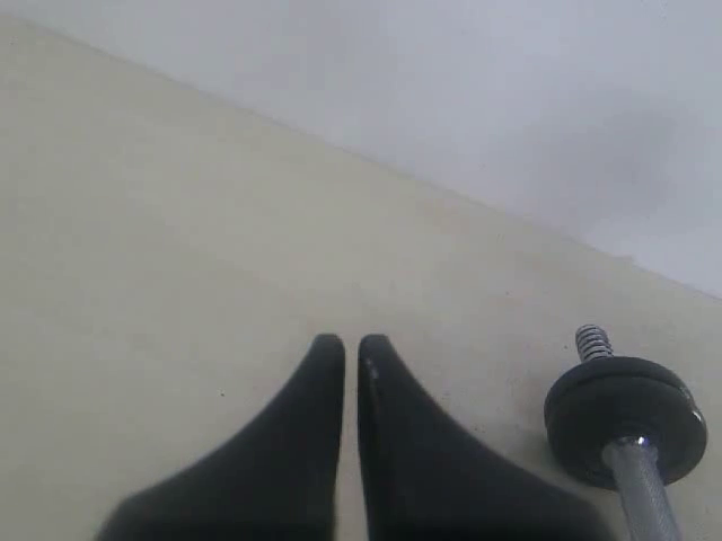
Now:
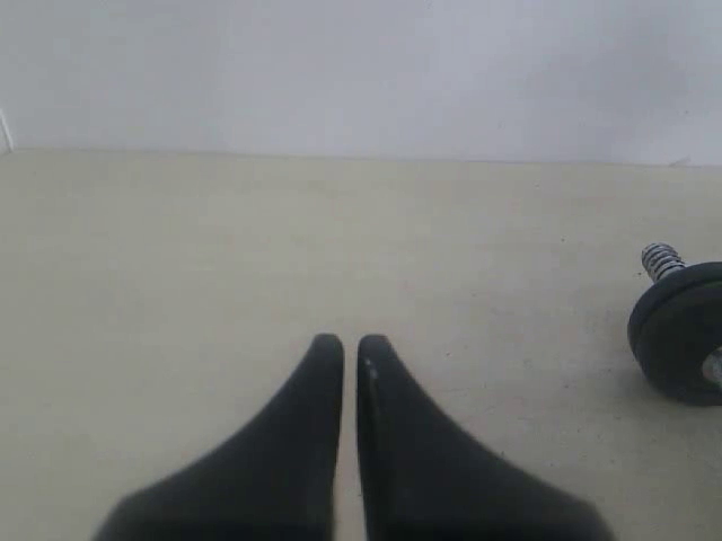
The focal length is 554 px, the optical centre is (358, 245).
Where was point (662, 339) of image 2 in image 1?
[576, 415]
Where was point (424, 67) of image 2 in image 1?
[436, 88]
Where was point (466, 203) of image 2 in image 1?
[432, 229]
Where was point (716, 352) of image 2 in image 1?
[619, 441]
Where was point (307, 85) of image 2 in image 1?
[321, 63]
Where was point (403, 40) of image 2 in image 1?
[426, 55]
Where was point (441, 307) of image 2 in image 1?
[383, 319]
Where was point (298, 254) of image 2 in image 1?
[261, 222]
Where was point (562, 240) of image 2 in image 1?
[507, 294]
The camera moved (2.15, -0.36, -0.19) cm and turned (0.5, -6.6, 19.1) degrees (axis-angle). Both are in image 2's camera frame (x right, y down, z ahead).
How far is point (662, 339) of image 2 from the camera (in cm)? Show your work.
In image 1: (576, 415)
Lens distortion: small
With the camera's turn undone = (576, 415) rotated by (-0.5, 6.6, -19.1) degrees = (702, 334)
Shift in x = 702 - 662 = 40 px
Pixels from centre = 702 - 358 = 344 px
Depth = (focal length · move right - pixels from centre · move ahead) / shift = (554 · 2.15 - 344 · (-0.19)) / 40 = (1191.1 - (-65.36)) / 40 = 1256.46 / 40 = 31.4 cm
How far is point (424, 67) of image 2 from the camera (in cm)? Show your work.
In image 1: (436, 88)
Lens distortion: small
With the camera's turn undone = (436, 88) rotated by (-0.5, 6.6, -19.1) degrees = (445, 63)
Shift in x = 445 - 424 = 21 px
Pixels from centre = 445 - 358 = 87 px
Depth = (focal length · move right - pixels from centre · move ahead) / shift = (554 · 2.15 - 87 · (-0.19)) / 21 = (1191.1 - (-16.53)) / 21 = 1207.63 / 21 = 57.5 cm
